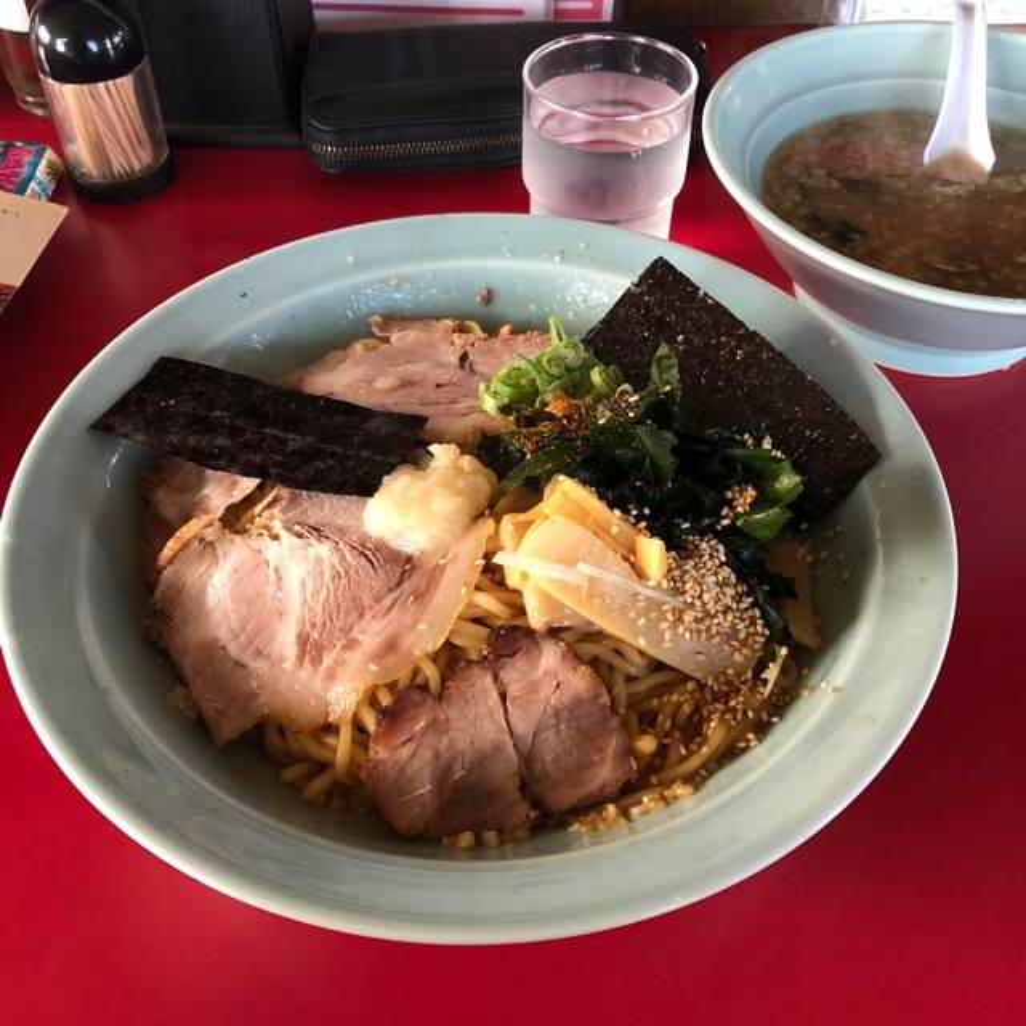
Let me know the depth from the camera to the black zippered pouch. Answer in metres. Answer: 0.637
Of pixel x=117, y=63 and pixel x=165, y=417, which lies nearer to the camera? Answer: pixel x=165, y=417
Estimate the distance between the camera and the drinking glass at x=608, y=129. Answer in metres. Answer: 0.578
